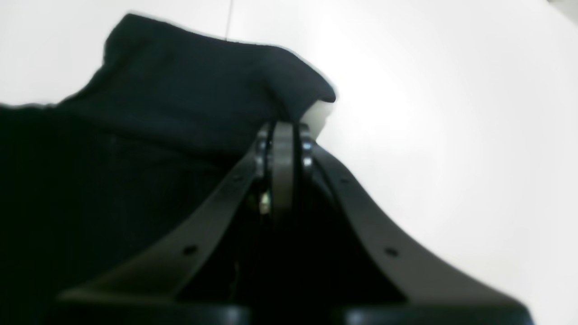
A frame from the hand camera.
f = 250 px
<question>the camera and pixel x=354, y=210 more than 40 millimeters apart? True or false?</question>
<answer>True</answer>
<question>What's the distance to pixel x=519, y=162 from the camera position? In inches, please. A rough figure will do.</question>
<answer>9 inches</answer>
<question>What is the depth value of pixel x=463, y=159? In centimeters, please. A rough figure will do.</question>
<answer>22 centimeters</answer>
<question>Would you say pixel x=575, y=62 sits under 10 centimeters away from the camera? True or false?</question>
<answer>False</answer>
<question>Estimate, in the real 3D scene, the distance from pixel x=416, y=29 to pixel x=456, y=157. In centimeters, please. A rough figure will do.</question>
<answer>13 centimeters</answer>
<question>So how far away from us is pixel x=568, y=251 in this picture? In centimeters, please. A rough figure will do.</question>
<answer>21 centimeters</answer>
